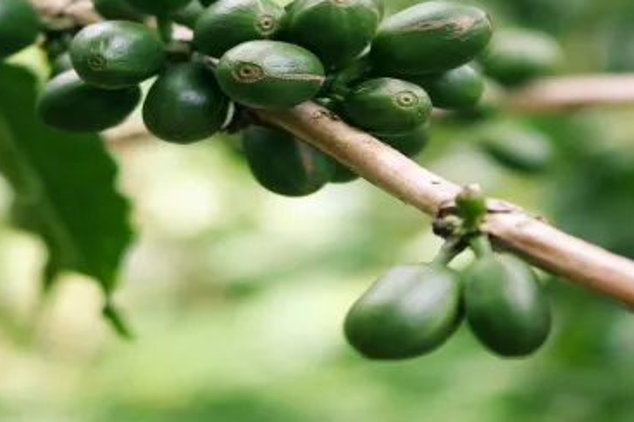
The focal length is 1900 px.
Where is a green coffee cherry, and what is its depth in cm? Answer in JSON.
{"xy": [431, 38], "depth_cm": 23.6}
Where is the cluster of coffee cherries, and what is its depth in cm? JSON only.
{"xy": [202, 35], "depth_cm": 24.3}
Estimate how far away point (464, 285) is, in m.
0.21
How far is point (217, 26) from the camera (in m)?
0.24
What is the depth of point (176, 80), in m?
0.24
